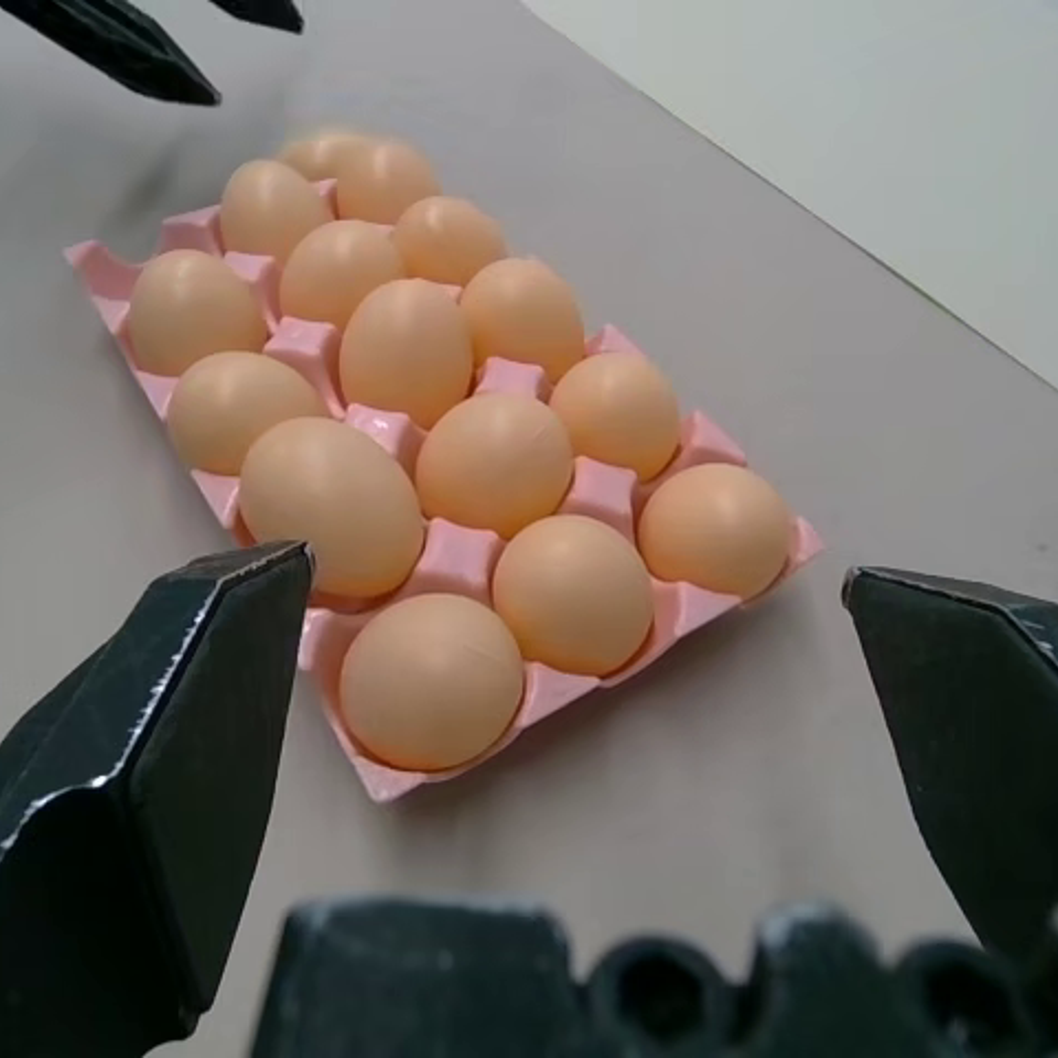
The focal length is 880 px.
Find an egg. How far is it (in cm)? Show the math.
Pixel: (430, 673)
Edges: (340, 683), (521, 683)
Apparent span = 521 - 340 = 181 px
Actual span ≈ 4.0 cm
Distance from the camera = focal length * actual span / apparent span = 880 * 4.0 / 181 = 19.4 cm
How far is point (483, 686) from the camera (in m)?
0.186
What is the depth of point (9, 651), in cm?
23.0
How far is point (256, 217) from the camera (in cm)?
29.8
